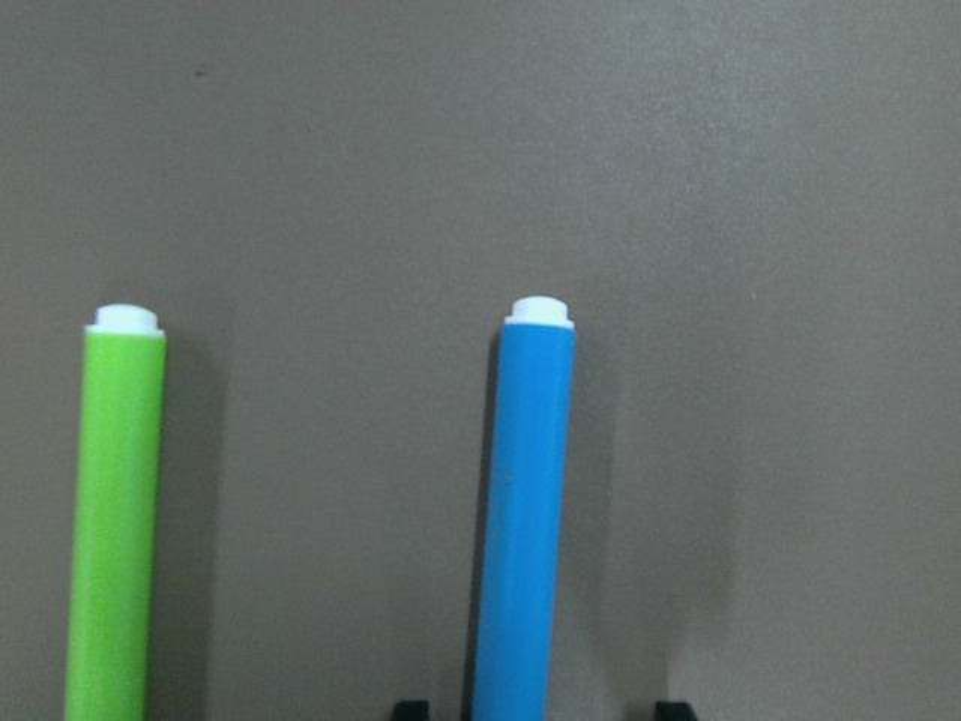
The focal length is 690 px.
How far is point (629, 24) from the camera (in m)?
0.158
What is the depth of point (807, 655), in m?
0.156
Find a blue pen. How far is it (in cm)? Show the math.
Pixel: (535, 361)
Opposite edges: (488, 506), (559, 512)
Apparent size = √((559 − 488)² + (512 − 506)²) = 71 px
Actual size ≈ 1.5 cm
Distance from the camera = focal length × actual size ÷ apparent size = 690 × 1.5 ÷ 71 = 14.6 cm
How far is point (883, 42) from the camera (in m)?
0.160
